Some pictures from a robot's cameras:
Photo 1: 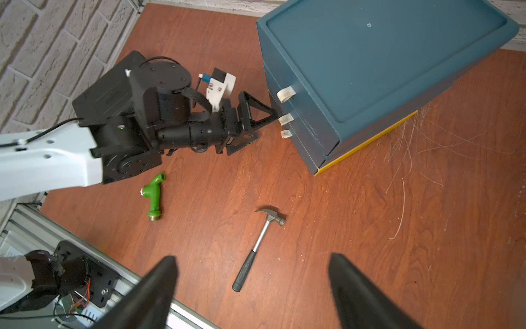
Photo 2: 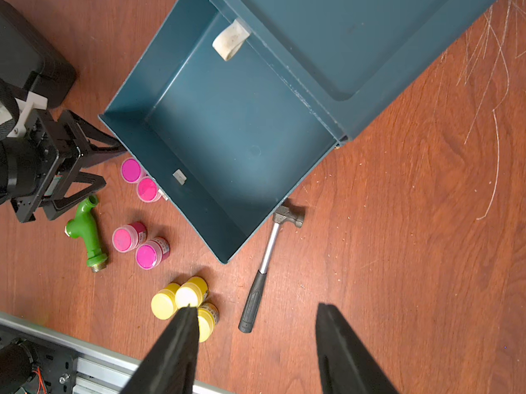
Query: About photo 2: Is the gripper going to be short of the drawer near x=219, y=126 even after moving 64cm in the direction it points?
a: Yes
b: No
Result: b: No
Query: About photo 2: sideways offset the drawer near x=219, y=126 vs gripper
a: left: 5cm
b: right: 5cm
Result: a: left: 5cm
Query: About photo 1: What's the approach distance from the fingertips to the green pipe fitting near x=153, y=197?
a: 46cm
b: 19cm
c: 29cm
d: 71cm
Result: c: 29cm
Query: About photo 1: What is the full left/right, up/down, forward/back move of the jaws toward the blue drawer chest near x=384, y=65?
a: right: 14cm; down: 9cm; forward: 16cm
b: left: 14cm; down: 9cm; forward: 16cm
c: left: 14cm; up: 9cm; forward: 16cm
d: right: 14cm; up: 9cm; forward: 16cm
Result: d: right: 14cm; up: 9cm; forward: 16cm
